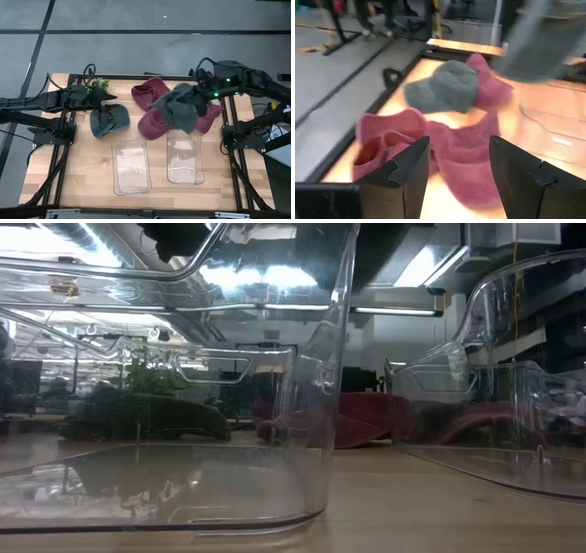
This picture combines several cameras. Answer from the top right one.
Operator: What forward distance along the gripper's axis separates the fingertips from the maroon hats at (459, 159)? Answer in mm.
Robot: The fingertips would come level with the maroon hats at (459, 159) after a forward move of 221 mm.
